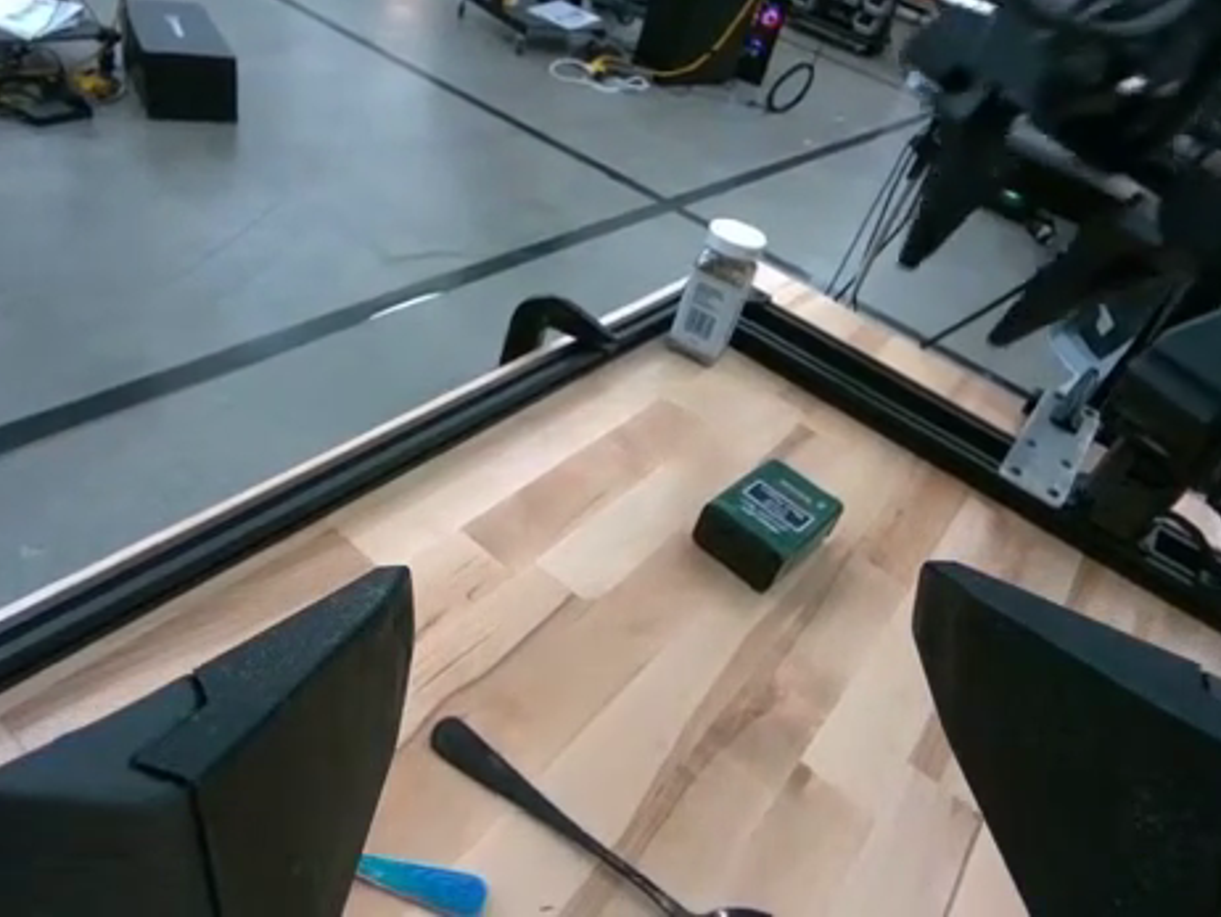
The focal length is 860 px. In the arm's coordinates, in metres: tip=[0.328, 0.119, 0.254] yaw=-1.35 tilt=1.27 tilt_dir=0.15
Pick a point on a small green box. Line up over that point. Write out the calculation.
Small green box: pixel (767, 521)
Where the gripper would land: below the image
Offset right in the image: about 0.154 m
Offset up in the image: about 0.305 m
Image right, in the arm's axes = (cos(yaw), sin(yaw)) = (cos(-1.35), sin(-1.35)) = (0.219, -0.976)
Image up, in the arm's axes = (-sin(yaw), cos(yaw)) = (0.976, 0.219)
Move = offset right * image right + offset up * image up = 0.154 * (0.219, -0.976) + 0.305 * (0.976, 0.219) = (0.331, -0.084) m
Target = tip + move = (0.328, 0.119) + (0.331, -0.084) = (0.659, 0.035) m
Distance to move = sqrt(0.331^2 + (-0.084)^2) = 0.341 m
Lined up already (within 0.02 m)? 0.341 >= 0.02, so no
